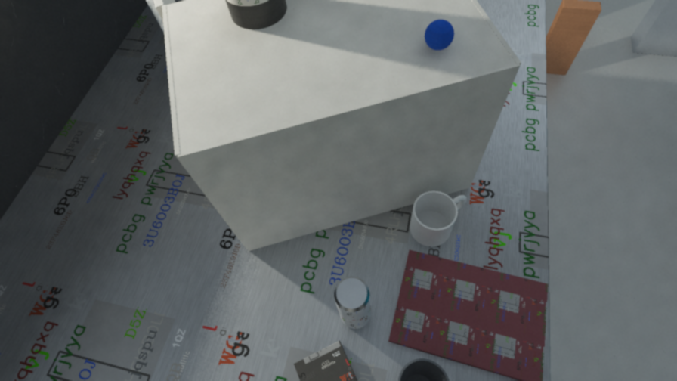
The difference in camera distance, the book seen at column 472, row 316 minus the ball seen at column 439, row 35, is 15 cm.
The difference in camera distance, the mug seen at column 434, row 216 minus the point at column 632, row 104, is -97 cm.
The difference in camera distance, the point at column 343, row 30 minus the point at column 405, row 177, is -11 cm.
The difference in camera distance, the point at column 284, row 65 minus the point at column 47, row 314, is -19 cm.
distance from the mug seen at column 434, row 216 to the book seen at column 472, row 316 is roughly 20 cm
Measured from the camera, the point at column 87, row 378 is 69 cm away.
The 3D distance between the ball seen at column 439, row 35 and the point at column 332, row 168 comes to 24 cm.
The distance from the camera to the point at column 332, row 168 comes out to 62 cm.
